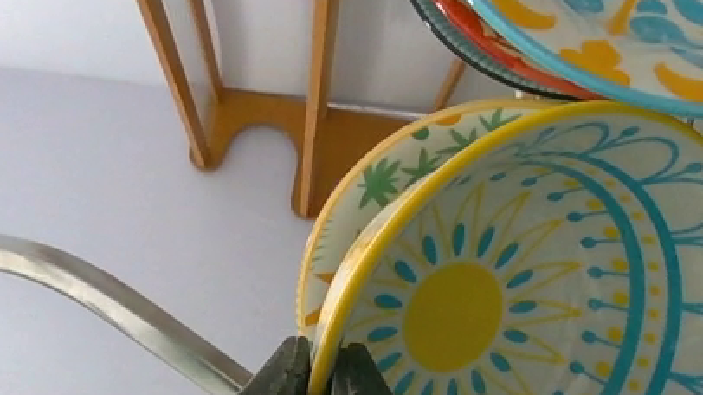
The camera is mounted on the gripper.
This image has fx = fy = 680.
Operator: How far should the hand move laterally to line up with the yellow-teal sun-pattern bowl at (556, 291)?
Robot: right: 5.6 centimeters
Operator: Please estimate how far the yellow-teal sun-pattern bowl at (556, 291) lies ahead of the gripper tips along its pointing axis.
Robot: 2.7 centimeters
